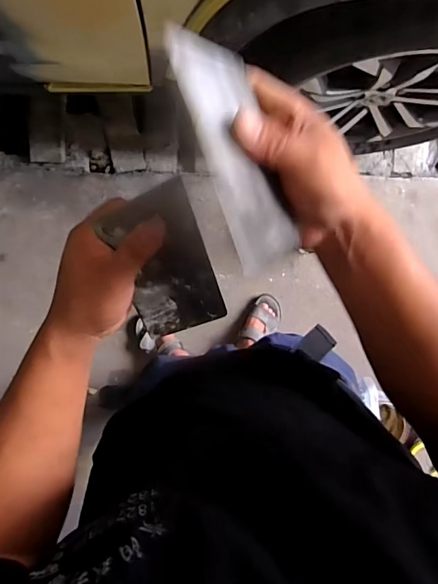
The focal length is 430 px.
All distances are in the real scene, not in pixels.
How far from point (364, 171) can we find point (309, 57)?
0.707 metres

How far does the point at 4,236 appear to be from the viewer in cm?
128.9

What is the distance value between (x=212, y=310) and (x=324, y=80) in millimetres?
769

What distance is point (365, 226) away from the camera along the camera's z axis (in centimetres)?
30.1

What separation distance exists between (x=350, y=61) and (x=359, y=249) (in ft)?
2.126

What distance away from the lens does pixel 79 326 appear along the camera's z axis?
0.321 m

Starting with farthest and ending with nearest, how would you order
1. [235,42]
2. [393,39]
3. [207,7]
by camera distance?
1. [393,39]
2. [235,42]
3. [207,7]

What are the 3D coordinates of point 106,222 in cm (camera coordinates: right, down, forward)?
(-8.4, -5.2, 31.7)

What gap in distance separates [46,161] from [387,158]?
109.6 cm

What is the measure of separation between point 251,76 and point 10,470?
1.099 ft

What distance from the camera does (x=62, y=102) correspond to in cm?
132.5

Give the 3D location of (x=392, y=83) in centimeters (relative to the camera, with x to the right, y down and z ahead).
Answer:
(39.8, -47.8, 97.5)

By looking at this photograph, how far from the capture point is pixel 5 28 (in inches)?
26.06

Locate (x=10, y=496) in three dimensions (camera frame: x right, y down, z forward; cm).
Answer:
(-15.6, 15.4, 31.9)

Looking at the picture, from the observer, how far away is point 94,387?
4.417 ft

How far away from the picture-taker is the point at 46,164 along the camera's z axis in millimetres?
1334

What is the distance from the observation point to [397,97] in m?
1.046

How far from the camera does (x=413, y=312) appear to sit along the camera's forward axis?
318mm

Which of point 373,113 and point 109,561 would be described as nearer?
point 109,561

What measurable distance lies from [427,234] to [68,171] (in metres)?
1.189

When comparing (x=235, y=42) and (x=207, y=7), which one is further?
(x=235, y=42)

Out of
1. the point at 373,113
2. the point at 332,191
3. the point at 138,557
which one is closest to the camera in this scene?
the point at 138,557

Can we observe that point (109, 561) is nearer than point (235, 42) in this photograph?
Yes
